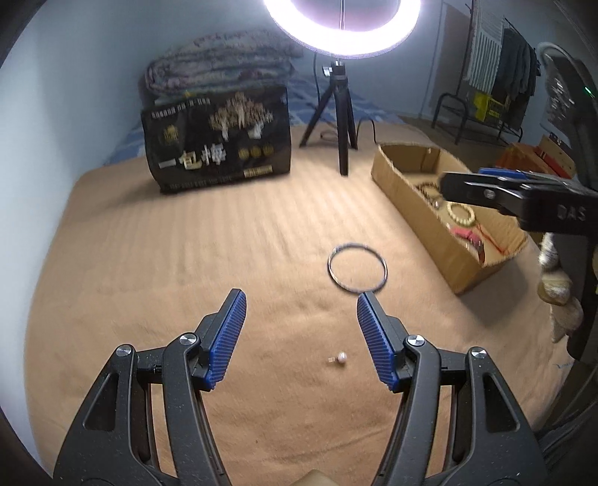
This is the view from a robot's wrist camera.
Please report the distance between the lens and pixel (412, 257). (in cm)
26.8
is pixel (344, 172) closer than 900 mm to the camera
yes
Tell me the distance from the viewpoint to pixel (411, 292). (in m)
0.235
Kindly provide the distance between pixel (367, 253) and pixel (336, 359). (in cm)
13.4
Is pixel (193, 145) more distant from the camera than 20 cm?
yes
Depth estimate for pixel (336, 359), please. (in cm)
18.7
